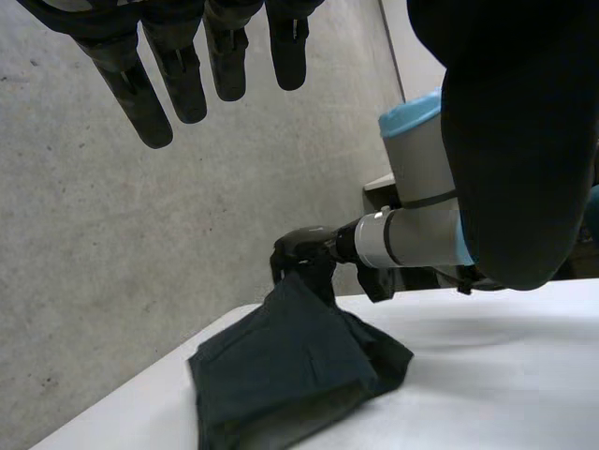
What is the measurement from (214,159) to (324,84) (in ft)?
2.704

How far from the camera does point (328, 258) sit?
0.460 meters

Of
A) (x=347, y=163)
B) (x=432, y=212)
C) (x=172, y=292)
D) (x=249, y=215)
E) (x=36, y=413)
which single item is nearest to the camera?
(x=432, y=212)

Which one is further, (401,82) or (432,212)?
(401,82)

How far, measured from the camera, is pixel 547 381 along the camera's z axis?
0.371 meters

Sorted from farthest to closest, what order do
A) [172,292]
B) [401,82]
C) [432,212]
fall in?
[401,82], [172,292], [432,212]

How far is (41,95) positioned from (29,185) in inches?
6.62

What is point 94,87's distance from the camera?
72.5cm

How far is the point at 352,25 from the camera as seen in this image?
1980 millimetres

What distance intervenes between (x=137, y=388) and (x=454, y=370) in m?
0.525

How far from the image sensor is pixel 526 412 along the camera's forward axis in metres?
0.341

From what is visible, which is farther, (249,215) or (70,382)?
(249,215)

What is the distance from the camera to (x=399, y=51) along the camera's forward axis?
235.3cm

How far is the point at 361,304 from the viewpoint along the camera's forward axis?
0.708 m

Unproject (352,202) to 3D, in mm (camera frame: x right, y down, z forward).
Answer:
(230, -116, 1631)

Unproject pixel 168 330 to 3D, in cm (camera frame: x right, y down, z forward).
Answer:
(-27.9, 21.7, 77.7)

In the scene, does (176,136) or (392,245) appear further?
(176,136)

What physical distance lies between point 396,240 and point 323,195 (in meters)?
1.058

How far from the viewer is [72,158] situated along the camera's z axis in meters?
0.669

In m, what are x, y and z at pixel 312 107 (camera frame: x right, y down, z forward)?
(0.046, -0.479, 1.456)

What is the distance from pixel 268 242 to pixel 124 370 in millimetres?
527

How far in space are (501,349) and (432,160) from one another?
26.4 cm

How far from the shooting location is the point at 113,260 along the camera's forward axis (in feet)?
2.306
